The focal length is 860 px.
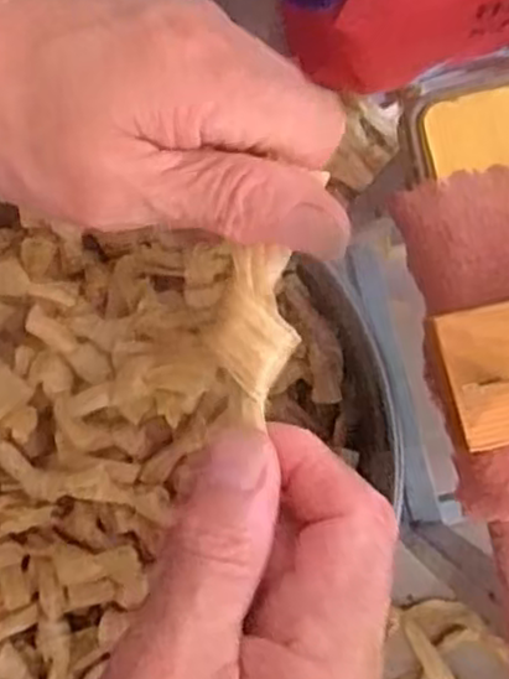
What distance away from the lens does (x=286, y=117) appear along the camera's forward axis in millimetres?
219

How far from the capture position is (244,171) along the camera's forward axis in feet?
0.725

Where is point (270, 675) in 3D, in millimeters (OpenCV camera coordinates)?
(3, 74, 212)

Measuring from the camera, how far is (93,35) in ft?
0.673

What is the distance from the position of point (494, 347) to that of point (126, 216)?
0.474ft

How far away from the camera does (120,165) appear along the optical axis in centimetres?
21.2

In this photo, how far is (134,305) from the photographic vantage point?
17.86 inches

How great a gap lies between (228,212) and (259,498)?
0.072m

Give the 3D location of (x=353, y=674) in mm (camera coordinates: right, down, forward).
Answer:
(22, 73, 212)

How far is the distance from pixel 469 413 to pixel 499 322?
0.032 m

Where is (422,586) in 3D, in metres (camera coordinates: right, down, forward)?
(0.135, 0.192, 0.748)

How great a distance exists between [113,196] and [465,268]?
156 mm

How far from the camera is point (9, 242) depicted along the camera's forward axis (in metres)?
0.487

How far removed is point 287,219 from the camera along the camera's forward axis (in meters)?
0.223

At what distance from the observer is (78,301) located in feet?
1.546

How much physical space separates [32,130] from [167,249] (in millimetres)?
259

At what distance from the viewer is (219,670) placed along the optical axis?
21.0cm
